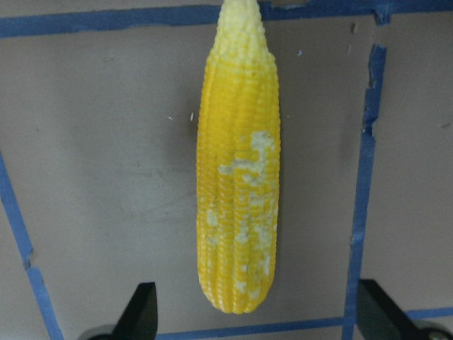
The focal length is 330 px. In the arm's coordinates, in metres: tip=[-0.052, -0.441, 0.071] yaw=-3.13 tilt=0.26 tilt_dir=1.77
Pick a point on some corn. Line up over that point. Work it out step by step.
Corn: at (238, 143)
Spot straight below the gripper: (248, 257)
Offset right in the picture: about -0.004 m
Offset up in the picture: about 0.066 m
Picture right, in the arm's axes = (cos(yaw), sin(yaw)) = (cos(-3.13), sin(-3.13)) = (-1.000, -0.012)
Picture up, in the arm's axes = (-sin(yaw), cos(yaw)) = (0.012, -1.000)
Move = offset right * picture right + offset up * picture up = -0.004 * (-1.000, -0.012) + 0.066 * (0.012, -1.000) = (0.005, -0.066) m
New position = tip + move = (-0.052, -0.441) + (0.005, -0.066) = (-0.047, -0.507) m
Length of the move = sqrt(0.005^2 + (-0.066)^2) = 0.066 m
Already lined up (within 0.02 m)? 0.066 >= 0.02, so no
